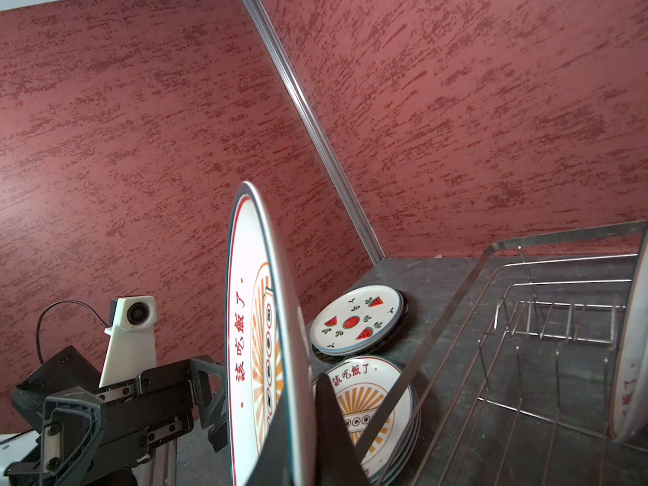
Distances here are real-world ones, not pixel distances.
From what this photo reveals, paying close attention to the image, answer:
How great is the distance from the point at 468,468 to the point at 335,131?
75.2 cm

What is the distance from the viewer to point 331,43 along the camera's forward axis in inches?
26.38

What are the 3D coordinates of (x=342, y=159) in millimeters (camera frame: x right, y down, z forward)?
(56, -247, 862)

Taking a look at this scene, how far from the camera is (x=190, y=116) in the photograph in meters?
0.70

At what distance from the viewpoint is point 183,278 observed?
669 mm

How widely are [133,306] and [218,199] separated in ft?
1.62

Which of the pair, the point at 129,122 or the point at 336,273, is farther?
the point at 336,273

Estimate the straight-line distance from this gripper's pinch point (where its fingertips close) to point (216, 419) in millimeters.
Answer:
238

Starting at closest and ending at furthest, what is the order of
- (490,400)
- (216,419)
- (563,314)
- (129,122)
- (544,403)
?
(216,419), (544,403), (490,400), (563,314), (129,122)

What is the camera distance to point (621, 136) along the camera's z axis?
401mm

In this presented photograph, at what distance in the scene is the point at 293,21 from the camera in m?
0.72

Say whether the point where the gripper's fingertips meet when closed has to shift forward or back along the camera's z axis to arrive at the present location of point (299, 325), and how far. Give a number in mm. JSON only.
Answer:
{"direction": "back", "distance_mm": 22}

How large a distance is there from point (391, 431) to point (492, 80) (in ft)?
1.71

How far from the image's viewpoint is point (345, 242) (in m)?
0.92

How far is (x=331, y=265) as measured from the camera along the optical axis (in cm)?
88.4

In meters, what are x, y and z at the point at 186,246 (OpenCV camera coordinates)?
(-0.355, 0.008, 0.676)

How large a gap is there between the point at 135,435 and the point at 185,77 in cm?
76.5

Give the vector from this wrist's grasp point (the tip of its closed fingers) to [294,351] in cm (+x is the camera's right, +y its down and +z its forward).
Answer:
(0.1, -2.2, -2.6)

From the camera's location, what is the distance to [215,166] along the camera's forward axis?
0.72m

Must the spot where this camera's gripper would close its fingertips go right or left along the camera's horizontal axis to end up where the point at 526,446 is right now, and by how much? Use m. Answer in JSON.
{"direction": "right", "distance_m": 0.206}

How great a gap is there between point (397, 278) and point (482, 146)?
0.34m

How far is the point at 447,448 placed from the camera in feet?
1.05

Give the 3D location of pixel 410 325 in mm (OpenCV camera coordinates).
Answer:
(164, 148, 548)

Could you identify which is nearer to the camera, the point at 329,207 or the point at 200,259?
the point at 200,259

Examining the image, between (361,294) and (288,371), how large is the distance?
623 mm

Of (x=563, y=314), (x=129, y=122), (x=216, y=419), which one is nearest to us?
(x=216, y=419)

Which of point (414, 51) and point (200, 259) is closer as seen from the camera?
point (414, 51)
